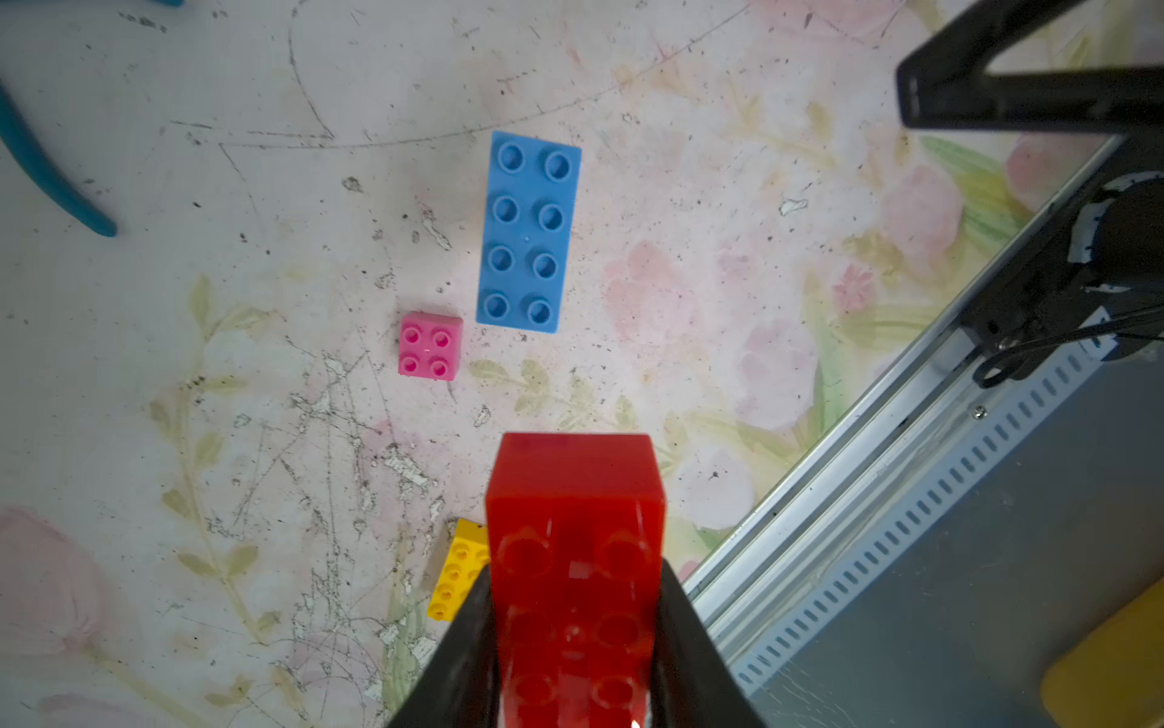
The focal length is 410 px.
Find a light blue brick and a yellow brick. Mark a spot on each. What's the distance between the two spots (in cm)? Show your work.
Light blue brick: at (531, 165), depth ~ 14.3 cm
Yellow brick: at (467, 559), depth ~ 26.9 cm
Difference in the image plane ~ 19.6 cm
Depth difference = 26.9 - 14.3 = 12.6 cm
Straight-line distance = sqrt(difference in the image plane**2 + depth difference**2) = sqrt(19.6**2 + 12.6**2) = 23.3 cm
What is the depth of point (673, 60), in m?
0.225
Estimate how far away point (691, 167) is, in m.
0.241
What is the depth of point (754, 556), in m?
0.323
